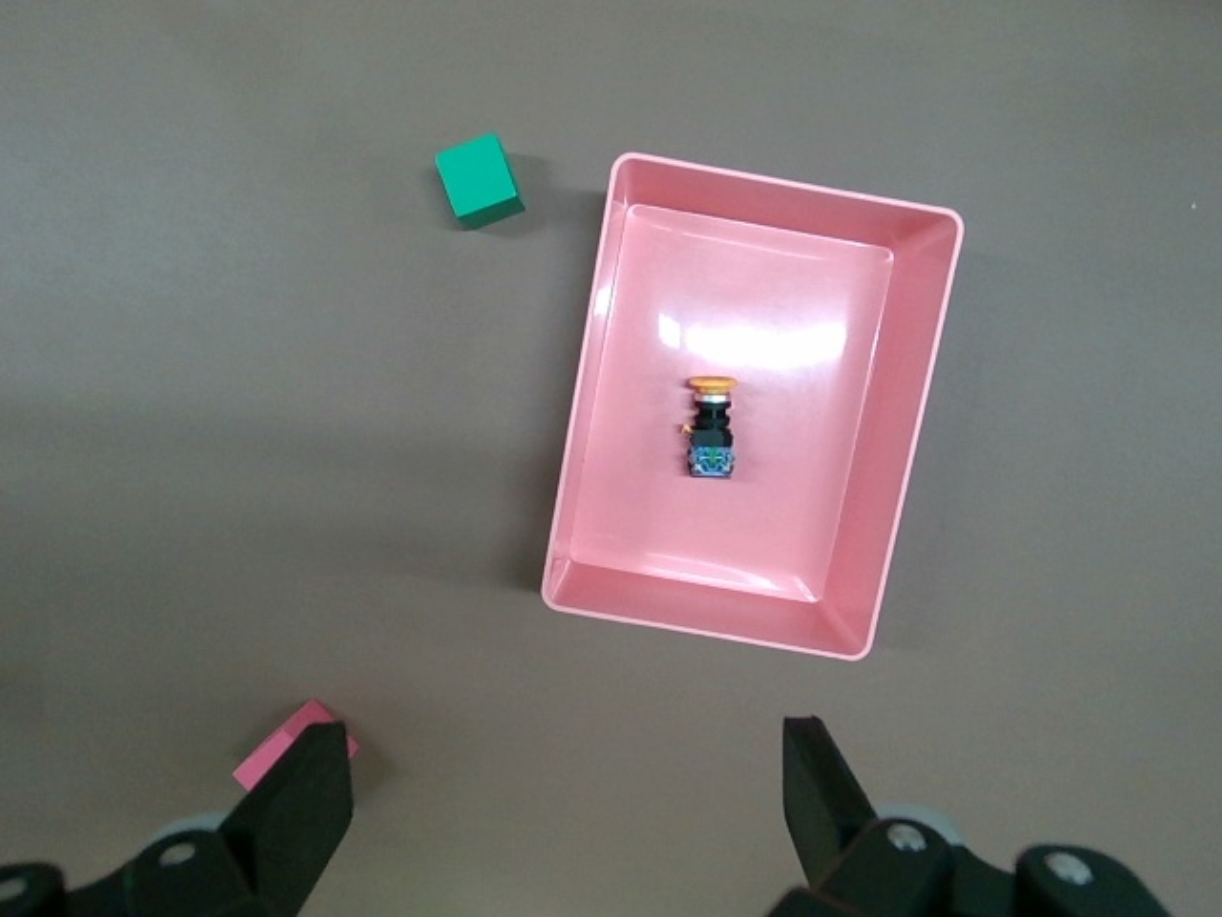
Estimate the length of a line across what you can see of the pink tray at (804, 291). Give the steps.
Real span ≈ 32.1 cm
Opposite edges: (710, 635), (790, 181)
Span in the image = √((790 - 710)² + (635 - 181)²) = 461 px
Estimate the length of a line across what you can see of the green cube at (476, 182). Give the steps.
Real span ≈ 5.0 cm
Opposite edges: (446, 193), (511, 170)
Span in the image = √((511 - 446)² + (193 - 170)²) = 69 px
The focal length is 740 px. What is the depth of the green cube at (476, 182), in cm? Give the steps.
Depth = focal length × real span / span in the image = 740 × 5.0 / 69 = 53.6 cm
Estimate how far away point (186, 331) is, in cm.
60.7
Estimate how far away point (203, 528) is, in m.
0.63
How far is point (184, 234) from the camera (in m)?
0.60
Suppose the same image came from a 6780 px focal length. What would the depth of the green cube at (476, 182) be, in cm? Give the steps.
Depth = focal length × real span / span in the image = 6780 × 5.0 / 69 = 491.3 cm
